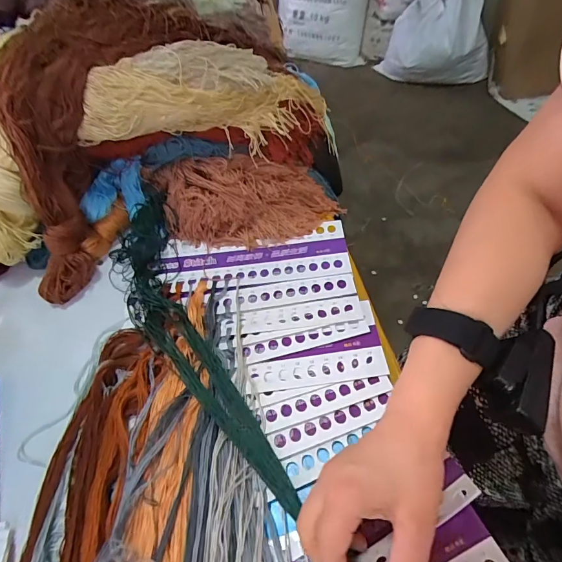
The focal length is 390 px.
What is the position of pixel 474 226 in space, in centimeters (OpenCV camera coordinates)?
(14.4, -4.0, 28.8)

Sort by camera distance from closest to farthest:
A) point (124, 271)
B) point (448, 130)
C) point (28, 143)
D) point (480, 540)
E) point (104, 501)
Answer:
1. point (480, 540)
2. point (104, 501)
3. point (28, 143)
4. point (124, 271)
5. point (448, 130)

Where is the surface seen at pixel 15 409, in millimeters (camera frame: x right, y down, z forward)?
(-245, 120, 360)

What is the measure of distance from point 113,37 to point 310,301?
31.7 centimetres

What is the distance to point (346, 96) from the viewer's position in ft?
4.780

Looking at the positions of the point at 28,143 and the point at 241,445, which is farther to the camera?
the point at 28,143

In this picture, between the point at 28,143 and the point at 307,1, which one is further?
the point at 307,1

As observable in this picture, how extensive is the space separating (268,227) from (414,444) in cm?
28.5

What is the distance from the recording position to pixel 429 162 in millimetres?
1336

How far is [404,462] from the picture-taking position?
0.776 feet

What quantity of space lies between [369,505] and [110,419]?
228 millimetres

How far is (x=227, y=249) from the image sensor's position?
45.5cm

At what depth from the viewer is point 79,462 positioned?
316 mm

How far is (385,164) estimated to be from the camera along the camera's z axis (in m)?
1.350

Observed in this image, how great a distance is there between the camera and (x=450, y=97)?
142.9 cm

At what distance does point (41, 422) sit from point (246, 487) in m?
0.202

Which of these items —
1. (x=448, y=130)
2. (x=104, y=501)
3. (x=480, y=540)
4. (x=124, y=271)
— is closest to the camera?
(x=480, y=540)

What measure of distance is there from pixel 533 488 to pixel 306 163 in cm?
40.6

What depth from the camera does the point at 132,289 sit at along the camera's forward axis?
0.421 meters

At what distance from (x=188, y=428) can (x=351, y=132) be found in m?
1.327

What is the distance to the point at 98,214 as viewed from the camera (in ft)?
1.471

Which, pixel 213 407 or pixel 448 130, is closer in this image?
pixel 213 407

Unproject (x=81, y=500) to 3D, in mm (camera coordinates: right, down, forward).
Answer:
(-155, 171, 298)
